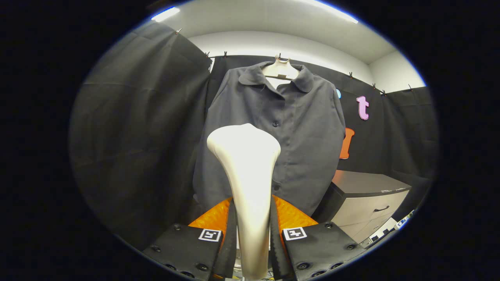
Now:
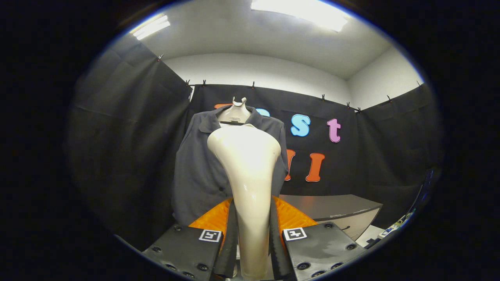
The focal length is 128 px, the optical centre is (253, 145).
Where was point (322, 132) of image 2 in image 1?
[352, 108]
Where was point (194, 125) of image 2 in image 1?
[231, 79]
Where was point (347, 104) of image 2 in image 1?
[373, 84]
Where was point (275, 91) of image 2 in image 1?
[303, 63]
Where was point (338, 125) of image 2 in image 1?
[366, 103]
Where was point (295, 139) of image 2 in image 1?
hidden
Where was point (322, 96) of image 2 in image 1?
[350, 74]
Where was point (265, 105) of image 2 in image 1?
hidden
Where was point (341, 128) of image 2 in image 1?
[369, 107]
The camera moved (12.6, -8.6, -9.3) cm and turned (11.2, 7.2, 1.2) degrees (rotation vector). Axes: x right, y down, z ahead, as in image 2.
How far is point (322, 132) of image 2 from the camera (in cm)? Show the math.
Same point in image 1: (352, 108)
Lens distortion: too large to triangulate
Estimated depth ≈ 123.8 cm
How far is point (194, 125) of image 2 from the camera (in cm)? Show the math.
Same point in image 1: (231, 79)
Lens distortion: too large to triangulate
Estimated depth ≈ 52.1 cm
